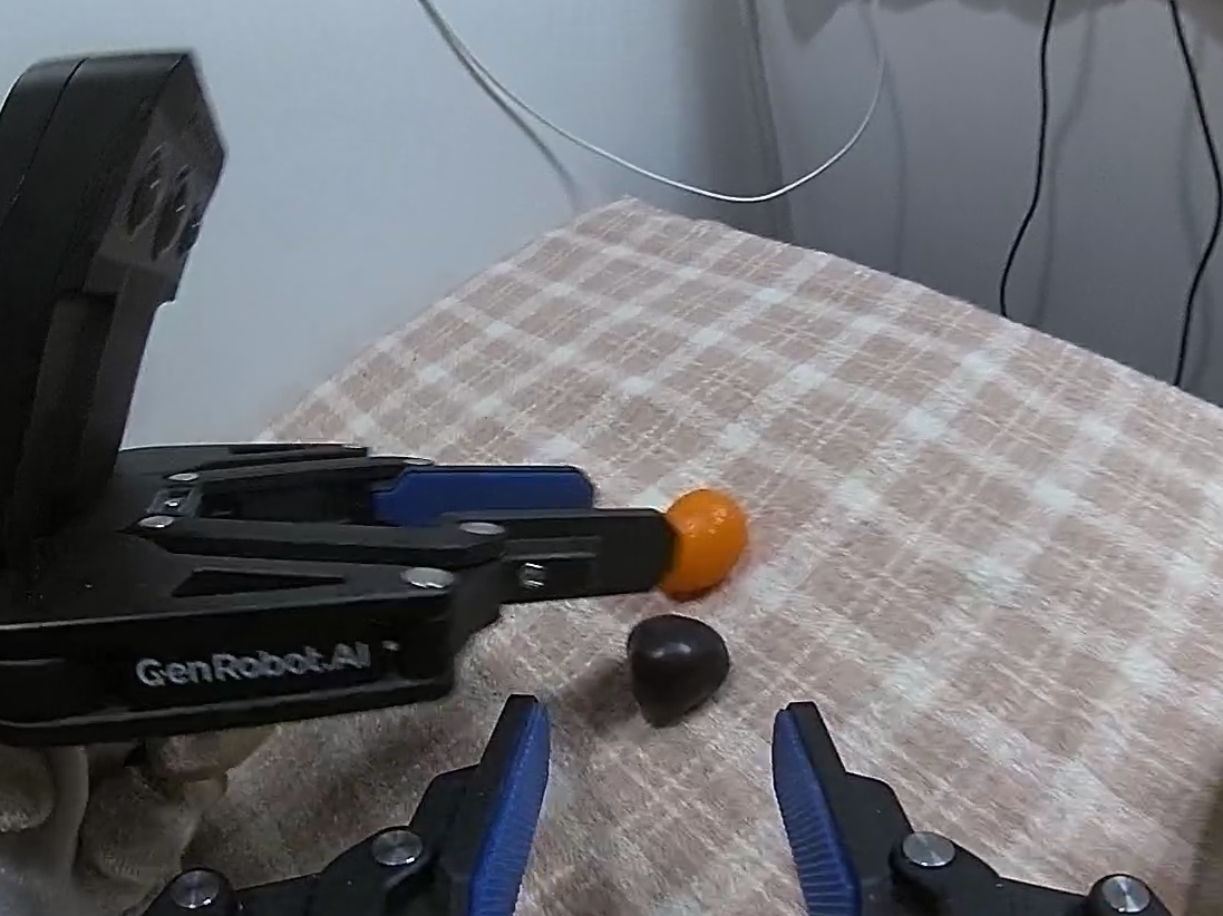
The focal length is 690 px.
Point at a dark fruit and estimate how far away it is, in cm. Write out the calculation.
Pixel: (678, 669)
Endpoints: (669, 614), (689, 714)
Size in the image = sqrt((689 - 669)^2 + (714 - 614)^2) = 102 px
Real size ≈ 2.5 cm
Depth = focal length * real size / size in the image = 690 * 2.5 / 102 = 16.9 cm
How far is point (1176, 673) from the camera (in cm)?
13.5
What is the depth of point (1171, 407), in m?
0.19
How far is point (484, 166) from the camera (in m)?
0.33
